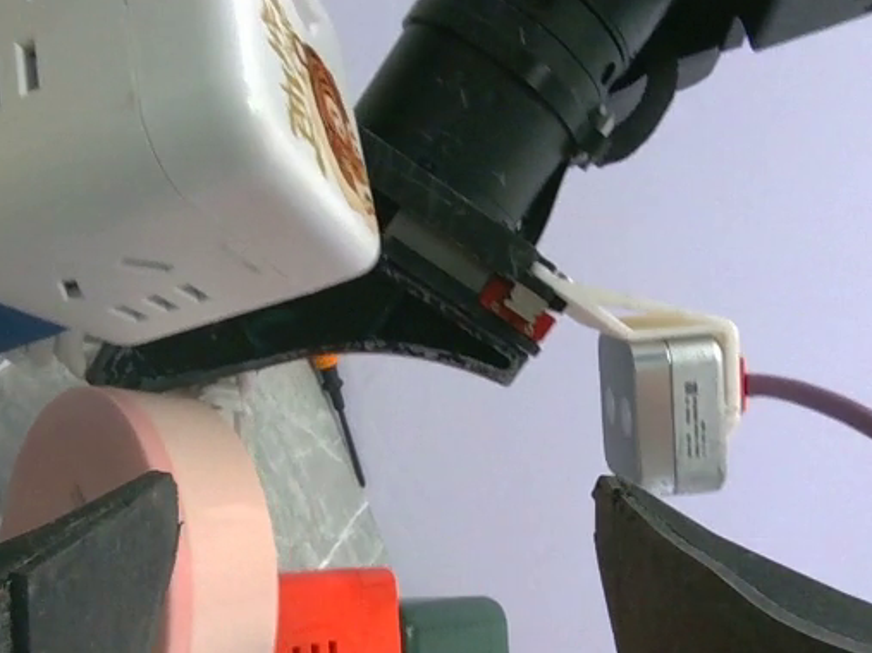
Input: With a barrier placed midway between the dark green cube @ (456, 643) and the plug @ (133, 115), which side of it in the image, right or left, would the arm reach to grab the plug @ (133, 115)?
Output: left
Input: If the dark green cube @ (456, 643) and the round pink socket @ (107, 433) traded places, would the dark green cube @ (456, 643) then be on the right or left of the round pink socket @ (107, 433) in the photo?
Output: left
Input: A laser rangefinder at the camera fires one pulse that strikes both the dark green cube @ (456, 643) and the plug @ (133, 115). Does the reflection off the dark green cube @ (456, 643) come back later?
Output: yes
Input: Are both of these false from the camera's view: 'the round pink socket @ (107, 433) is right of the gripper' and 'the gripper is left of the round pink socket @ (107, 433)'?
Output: yes
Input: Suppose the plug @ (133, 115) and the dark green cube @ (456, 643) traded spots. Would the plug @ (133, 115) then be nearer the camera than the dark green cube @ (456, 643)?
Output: no
